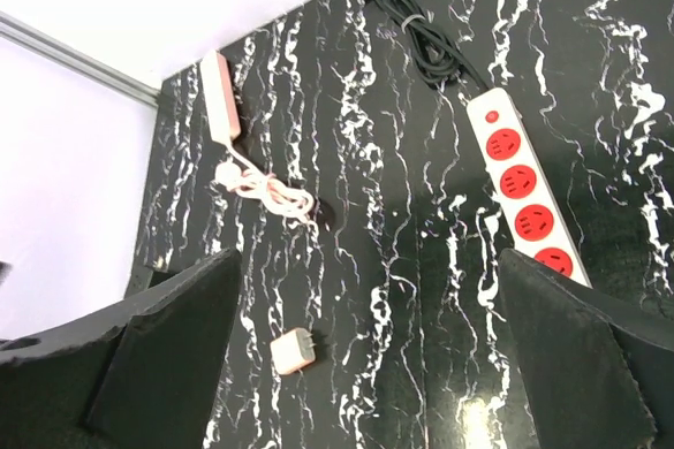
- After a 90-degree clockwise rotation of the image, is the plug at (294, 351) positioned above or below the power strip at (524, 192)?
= above
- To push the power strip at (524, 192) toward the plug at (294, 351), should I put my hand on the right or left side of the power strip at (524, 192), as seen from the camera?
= right
